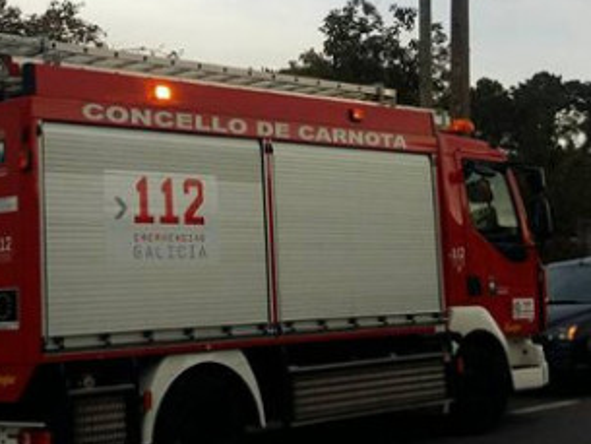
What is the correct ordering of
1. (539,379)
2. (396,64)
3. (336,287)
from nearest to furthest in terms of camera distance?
(336,287), (539,379), (396,64)

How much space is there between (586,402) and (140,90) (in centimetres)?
708

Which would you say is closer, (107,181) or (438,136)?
(107,181)

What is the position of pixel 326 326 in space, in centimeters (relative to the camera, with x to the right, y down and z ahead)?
(24, 82, 935)

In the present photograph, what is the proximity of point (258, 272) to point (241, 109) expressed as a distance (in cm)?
124

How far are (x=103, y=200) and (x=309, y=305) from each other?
81.3 inches

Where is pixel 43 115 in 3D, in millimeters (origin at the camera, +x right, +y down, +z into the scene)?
(-1640, -695, 7629)

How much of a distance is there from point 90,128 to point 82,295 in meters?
1.12

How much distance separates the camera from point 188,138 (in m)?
8.52

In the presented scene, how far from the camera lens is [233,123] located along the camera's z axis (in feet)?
29.0

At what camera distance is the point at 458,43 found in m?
15.4

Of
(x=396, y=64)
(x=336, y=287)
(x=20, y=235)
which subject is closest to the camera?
(x=20, y=235)

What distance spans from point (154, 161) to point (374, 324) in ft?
8.44

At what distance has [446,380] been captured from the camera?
1048cm

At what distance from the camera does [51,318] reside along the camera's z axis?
7.56 meters

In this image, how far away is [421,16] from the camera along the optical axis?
615 inches

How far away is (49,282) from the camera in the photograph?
7.57 meters

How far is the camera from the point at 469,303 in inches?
424

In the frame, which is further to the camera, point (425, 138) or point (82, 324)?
point (425, 138)

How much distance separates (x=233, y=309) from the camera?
8654 mm

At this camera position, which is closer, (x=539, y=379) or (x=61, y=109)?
(x=61, y=109)

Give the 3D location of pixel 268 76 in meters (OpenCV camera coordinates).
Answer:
(-0.22, -1.19, 9.53)

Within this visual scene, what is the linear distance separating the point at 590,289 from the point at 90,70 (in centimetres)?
840
